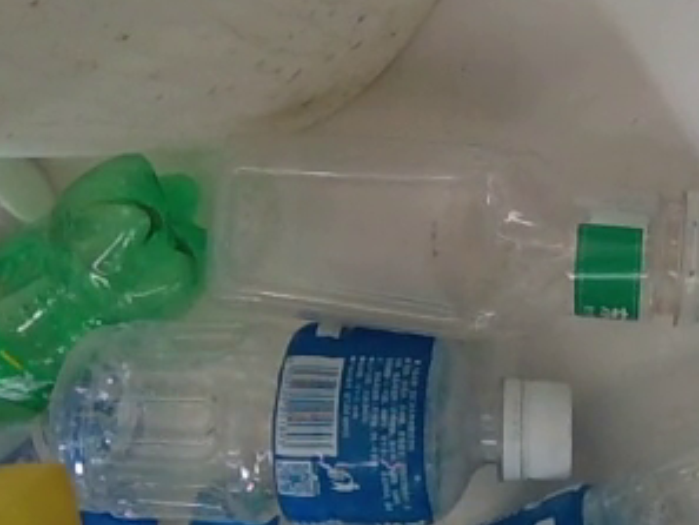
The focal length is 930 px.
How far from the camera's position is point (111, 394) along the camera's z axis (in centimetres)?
31.8

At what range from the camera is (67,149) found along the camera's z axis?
0.874 feet

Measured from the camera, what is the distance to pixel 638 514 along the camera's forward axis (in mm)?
278

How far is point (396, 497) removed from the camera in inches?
10.92

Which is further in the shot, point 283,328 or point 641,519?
point 283,328

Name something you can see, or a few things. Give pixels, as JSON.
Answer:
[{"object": "clear green-labelled bottle", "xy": [448, 248]}]

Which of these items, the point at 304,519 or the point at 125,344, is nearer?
the point at 304,519

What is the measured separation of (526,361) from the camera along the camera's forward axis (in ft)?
1.03

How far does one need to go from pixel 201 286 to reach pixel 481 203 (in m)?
0.12

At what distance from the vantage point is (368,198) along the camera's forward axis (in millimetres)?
271

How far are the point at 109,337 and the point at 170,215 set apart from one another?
47 mm

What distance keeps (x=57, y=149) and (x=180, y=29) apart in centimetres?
7.1

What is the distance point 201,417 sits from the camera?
30.0 cm

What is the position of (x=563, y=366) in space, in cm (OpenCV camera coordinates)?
(7.2, 3.4, 30.9)

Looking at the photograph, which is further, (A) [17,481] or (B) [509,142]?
(B) [509,142]

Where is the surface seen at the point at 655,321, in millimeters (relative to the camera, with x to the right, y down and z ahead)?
(99, 19, 295)

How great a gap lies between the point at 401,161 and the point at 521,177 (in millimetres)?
36

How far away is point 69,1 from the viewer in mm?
172
